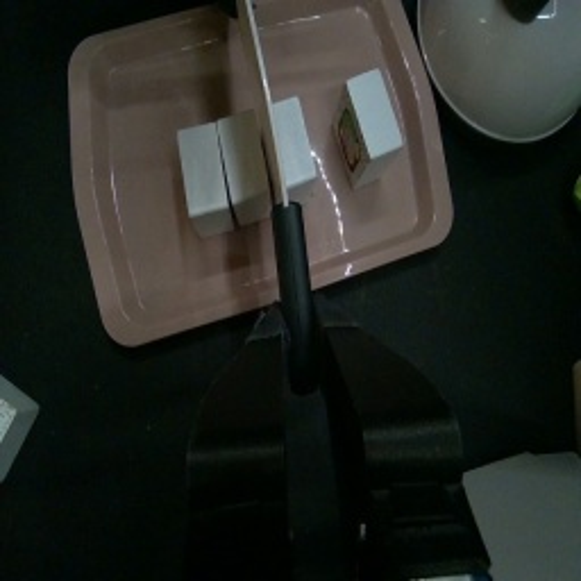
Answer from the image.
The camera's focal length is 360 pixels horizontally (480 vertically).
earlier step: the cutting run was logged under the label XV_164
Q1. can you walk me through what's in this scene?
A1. a black gripper is holding a knife by its dark handle, with the blade reaching over a pinkish tray. several pale blocks sit on the tray, and one stands apart from the rest with a picture on its side. the surface underneath is dark, and a rounded white object with a black knob sits in the top right corner.

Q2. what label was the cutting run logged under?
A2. it was logged under XV_164.

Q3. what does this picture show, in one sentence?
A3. a robot gripper holds a knife over pale blocks on a pinkish tray.

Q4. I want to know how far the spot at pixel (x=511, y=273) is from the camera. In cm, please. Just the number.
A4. 24.1

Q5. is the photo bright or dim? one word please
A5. dim

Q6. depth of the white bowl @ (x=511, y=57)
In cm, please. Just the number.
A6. 21.2

